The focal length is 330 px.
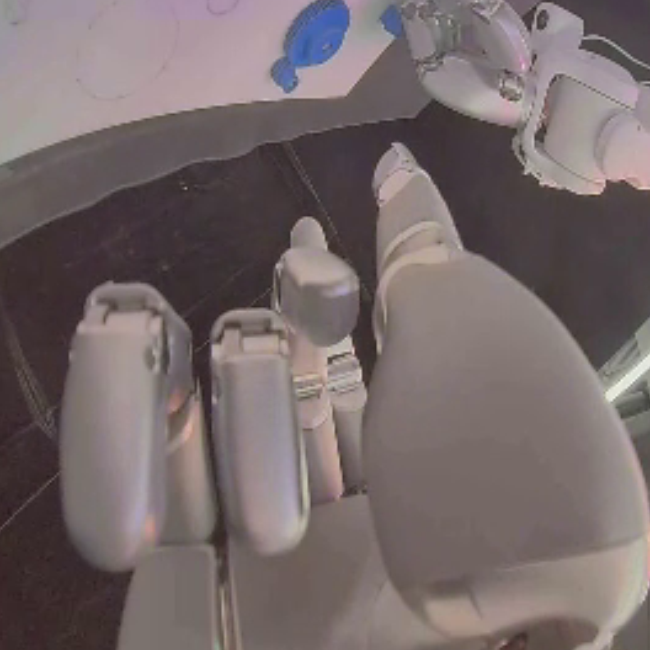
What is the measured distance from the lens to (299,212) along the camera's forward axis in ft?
3.257

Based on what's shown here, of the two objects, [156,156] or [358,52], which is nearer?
[156,156]

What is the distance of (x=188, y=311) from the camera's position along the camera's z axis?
77.8 cm

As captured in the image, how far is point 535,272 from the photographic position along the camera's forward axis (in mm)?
944

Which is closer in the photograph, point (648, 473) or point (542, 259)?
point (542, 259)

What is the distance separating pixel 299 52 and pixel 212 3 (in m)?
0.094

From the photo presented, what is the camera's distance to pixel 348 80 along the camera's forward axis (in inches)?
14.88

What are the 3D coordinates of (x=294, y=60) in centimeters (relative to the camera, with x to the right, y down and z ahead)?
(-3.4, -17.7, 24.7)

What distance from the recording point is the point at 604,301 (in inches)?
36.53

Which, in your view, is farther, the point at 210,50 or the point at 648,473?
the point at 648,473

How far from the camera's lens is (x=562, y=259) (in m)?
0.917

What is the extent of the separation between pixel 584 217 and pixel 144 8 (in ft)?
4.007

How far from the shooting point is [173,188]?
789 millimetres

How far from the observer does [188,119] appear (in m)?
0.251

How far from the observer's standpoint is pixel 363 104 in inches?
19.08

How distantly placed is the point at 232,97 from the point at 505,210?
905 mm

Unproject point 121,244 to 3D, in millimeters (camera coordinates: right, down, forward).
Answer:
(-480, -137, 706)

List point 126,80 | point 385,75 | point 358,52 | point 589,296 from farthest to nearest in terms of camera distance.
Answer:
point 589,296 > point 385,75 > point 358,52 > point 126,80

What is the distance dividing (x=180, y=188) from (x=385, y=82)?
0.580 m

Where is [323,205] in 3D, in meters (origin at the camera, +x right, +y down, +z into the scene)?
(-0.009, -0.298, 1.018)

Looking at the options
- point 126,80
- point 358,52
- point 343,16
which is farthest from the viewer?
point 358,52

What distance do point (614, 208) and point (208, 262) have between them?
130.7cm

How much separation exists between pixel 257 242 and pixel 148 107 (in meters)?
0.712
